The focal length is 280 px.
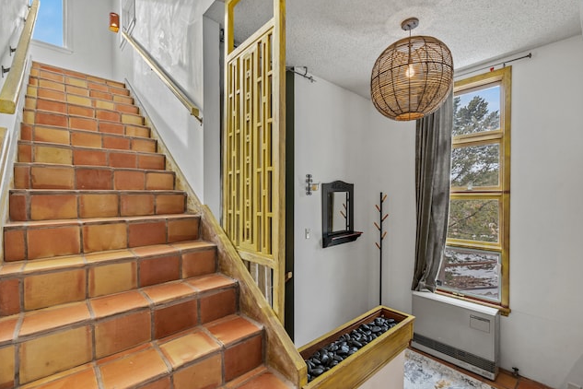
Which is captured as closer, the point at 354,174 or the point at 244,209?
the point at 244,209

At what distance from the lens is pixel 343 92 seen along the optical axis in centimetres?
344

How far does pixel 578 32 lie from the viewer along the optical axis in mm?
2257

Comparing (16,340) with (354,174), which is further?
(354,174)

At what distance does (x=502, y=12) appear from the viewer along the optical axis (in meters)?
2.03

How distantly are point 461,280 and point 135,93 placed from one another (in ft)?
14.7

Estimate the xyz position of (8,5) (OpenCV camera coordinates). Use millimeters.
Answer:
(-1701, -1133, 1670)

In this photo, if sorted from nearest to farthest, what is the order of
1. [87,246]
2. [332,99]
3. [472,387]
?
[87,246] → [472,387] → [332,99]

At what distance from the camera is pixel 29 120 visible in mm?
2291

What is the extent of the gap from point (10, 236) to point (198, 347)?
1.08 m

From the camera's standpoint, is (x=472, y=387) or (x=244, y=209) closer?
(x=244, y=209)

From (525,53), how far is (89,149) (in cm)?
385

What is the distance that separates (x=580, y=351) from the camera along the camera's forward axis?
2.26 meters

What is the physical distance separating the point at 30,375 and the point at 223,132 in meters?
1.51

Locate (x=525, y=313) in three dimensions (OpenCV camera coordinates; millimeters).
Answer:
(2131, 1086, 2528)

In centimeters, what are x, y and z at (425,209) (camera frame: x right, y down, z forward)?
(150, 17, 311)

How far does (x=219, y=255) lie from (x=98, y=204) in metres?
0.85

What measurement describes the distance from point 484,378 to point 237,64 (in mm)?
3365

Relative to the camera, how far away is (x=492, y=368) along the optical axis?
8.25 ft

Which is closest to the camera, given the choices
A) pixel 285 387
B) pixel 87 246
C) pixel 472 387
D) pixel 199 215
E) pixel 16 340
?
pixel 16 340

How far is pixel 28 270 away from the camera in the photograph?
123 cm

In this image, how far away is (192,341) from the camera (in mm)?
1315

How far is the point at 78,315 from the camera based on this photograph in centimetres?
118
